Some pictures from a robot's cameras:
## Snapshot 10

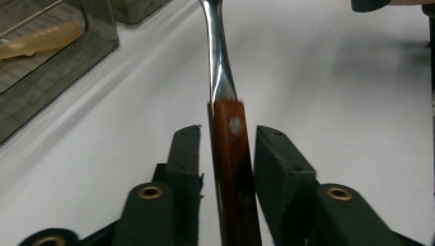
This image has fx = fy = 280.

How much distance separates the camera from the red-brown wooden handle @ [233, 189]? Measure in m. 0.087 metres
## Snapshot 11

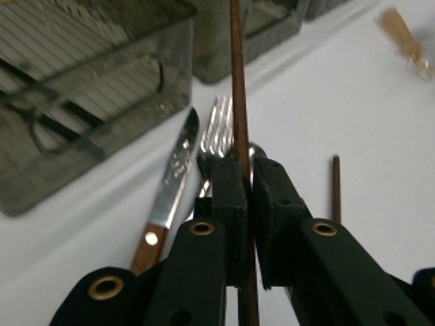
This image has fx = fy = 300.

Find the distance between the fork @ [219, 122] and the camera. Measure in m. 0.233 metres
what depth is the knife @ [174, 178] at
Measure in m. 0.197 metres
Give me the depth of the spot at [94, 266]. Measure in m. 0.162 metres
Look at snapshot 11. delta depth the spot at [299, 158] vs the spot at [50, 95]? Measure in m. 0.081 metres
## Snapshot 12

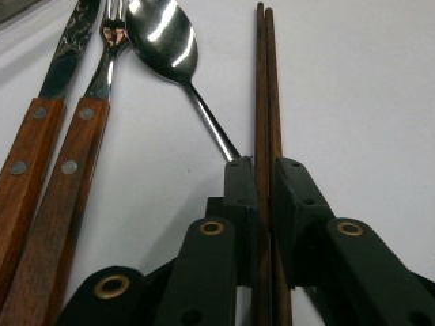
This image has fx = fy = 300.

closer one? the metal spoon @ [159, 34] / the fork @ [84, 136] The fork
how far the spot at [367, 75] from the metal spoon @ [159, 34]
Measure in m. 0.121 metres
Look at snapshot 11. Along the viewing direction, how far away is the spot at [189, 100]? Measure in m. 0.237 metres
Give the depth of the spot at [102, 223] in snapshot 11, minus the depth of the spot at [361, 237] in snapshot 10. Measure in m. 0.122 metres
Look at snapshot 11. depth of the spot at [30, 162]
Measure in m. 0.155 metres
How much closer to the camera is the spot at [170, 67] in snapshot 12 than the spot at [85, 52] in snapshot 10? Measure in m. 0.057 metres
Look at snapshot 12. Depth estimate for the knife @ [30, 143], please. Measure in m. 0.125 metres
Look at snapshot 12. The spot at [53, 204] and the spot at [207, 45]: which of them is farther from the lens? The spot at [207, 45]
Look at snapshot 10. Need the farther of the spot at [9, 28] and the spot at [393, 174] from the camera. The spot at [393, 174]
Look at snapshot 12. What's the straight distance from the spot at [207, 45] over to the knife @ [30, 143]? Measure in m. 0.105 metres
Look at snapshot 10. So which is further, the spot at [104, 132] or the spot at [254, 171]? The spot at [104, 132]
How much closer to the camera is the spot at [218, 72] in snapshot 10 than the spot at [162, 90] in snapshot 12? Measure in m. 0.039 metres
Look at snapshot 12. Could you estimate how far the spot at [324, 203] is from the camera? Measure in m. 0.075 metres
